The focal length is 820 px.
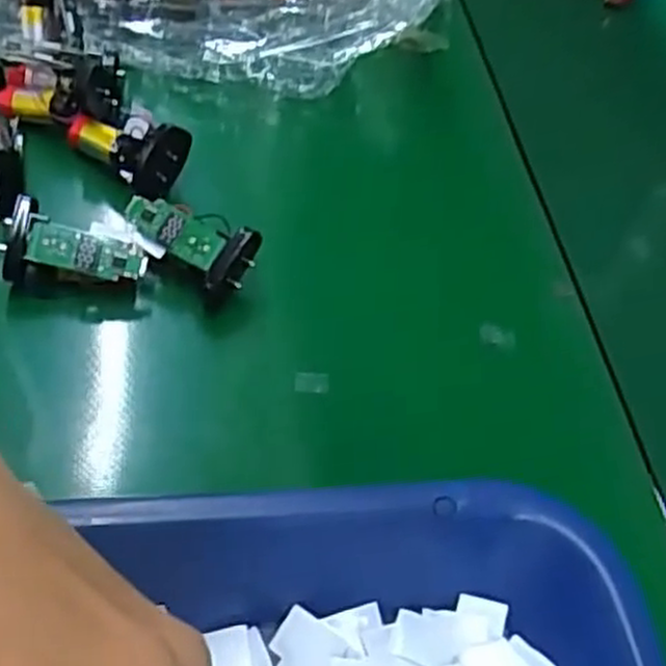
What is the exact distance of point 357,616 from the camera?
0.250m

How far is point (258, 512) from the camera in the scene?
0.779ft

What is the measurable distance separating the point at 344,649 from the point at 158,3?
31.6 centimetres

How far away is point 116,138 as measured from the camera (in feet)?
1.133

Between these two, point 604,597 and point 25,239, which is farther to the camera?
point 25,239

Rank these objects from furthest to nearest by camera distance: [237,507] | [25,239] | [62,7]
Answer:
[62,7] > [25,239] > [237,507]

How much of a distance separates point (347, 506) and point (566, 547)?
66 millimetres

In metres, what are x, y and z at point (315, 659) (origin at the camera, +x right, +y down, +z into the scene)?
(-0.005, 0.096, 0.240)

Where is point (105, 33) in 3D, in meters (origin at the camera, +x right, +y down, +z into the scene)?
(-0.114, -0.150, 0.408)

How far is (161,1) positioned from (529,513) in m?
0.303

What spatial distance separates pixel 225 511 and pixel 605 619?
113mm

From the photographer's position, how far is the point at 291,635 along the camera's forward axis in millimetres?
244

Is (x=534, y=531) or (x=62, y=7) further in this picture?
(x=62, y=7)

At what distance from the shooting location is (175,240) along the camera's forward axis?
1.025 ft

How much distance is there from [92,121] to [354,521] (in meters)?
0.214

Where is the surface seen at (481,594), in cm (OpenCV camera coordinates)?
(4.6, 8.2, 25.8)

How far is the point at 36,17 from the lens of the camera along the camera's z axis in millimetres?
378

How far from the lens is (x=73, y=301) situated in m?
0.322

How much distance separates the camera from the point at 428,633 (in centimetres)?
25.1

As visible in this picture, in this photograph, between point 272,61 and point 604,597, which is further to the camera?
point 272,61

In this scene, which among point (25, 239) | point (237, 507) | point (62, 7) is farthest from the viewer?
point (62, 7)

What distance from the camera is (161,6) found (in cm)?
40.4

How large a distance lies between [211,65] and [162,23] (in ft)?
0.111
